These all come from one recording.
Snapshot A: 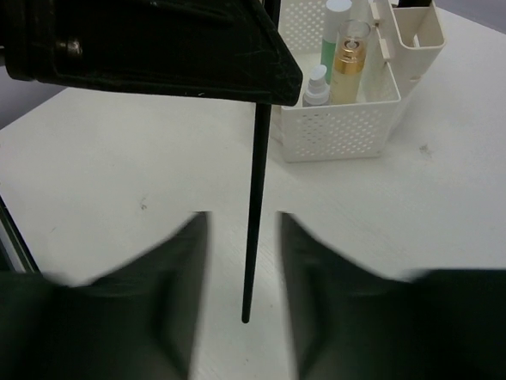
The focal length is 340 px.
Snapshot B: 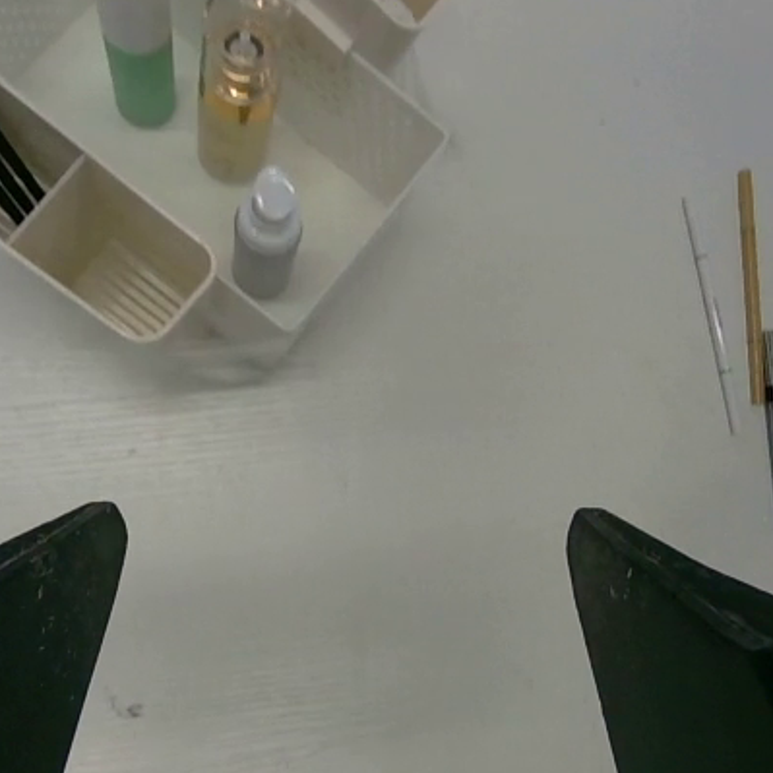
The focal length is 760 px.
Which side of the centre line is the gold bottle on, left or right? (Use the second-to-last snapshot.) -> Right
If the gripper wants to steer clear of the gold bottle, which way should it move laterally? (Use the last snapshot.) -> Right
